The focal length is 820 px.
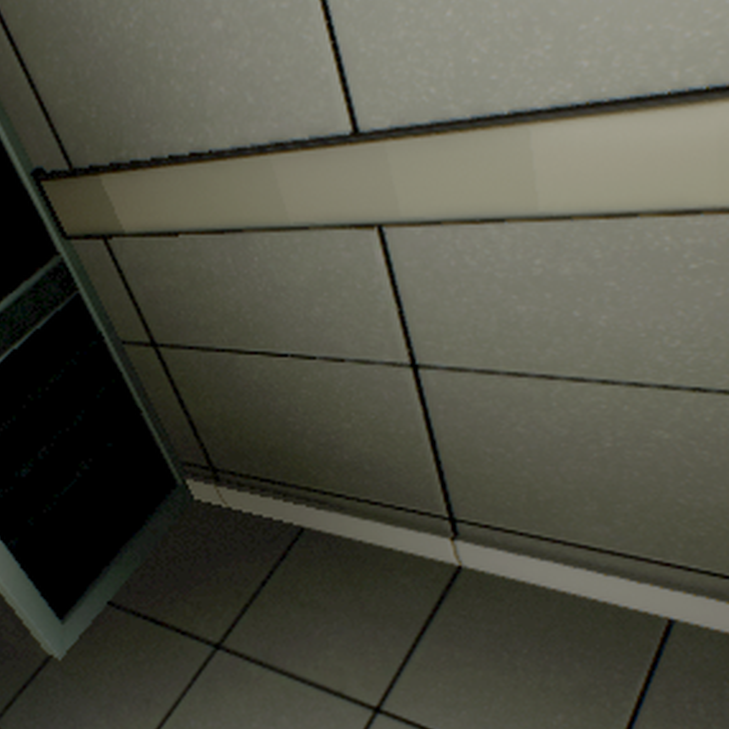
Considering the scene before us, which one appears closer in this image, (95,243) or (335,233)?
(335,233)

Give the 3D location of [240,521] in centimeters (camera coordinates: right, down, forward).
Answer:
(-40, 50, 256)

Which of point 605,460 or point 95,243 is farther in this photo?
point 95,243

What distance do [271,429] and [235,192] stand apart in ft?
2.49

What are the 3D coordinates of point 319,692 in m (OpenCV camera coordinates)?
(-0.11, 0.82, 1.98)

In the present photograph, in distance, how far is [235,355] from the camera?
2155 millimetres

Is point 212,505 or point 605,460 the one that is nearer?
point 605,460

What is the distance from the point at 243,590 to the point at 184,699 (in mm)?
381

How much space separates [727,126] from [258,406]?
130cm

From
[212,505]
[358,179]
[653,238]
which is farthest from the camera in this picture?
[212,505]

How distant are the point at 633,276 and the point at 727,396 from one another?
0.28 metres

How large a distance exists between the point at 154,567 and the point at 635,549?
54.2 inches

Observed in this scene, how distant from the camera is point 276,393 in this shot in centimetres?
217

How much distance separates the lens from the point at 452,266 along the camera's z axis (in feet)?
5.52

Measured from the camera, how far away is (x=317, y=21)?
1.50 m

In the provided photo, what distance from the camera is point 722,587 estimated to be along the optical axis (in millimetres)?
1877

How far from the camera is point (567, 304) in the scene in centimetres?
162

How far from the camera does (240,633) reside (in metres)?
2.18

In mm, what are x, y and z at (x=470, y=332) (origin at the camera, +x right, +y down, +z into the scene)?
(197, -54, 1761)

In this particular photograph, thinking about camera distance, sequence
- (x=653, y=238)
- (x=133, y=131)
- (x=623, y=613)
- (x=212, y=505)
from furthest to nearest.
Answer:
(x=212, y=505)
(x=623, y=613)
(x=133, y=131)
(x=653, y=238)

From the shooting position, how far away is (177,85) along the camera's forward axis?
67.3 inches

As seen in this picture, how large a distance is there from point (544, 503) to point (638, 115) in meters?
0.92

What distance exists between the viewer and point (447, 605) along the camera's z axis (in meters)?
2.12
